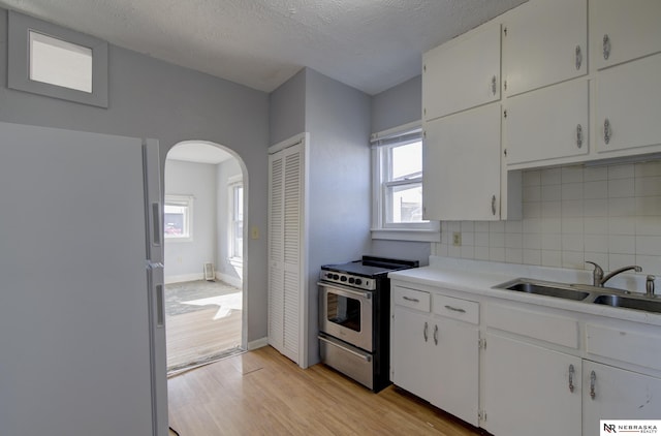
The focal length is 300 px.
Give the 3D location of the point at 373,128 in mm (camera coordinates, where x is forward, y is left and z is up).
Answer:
(3279, -465, 969)

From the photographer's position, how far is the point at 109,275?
1.33m

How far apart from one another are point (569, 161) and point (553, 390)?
4.14ft

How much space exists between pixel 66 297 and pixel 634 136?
276 centimetres

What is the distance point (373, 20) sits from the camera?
6.93 ft

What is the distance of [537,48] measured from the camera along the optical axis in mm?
1857

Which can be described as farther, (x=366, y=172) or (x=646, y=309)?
(x=366, y=172)

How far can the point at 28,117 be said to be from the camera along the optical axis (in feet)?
6.85

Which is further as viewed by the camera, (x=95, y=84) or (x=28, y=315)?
(x=95, y=84)

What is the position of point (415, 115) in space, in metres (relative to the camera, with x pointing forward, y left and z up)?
(2.88, -0.81, 0.98)

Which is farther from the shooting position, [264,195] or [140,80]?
[264,195]

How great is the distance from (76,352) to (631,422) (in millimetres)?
2454

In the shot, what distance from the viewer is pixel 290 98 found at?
9.77 ft

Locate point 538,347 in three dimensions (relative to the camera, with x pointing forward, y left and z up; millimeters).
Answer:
(1624, -1118, -696)

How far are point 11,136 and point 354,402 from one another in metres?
2.43

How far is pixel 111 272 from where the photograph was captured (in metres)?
1.34

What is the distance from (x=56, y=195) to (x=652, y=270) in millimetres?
3013

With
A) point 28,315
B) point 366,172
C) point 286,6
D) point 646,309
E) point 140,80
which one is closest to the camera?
point 28,315

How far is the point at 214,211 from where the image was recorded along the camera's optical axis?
268 inches

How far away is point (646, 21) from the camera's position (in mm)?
1513

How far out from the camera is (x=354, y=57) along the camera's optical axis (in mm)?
2584

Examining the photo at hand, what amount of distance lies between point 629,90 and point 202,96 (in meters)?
3.09

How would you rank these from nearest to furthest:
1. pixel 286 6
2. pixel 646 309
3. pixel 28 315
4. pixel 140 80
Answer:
1. pixel 28 315
2. pixel 646 309
3. pixel 286 6
4. pixel 140 80
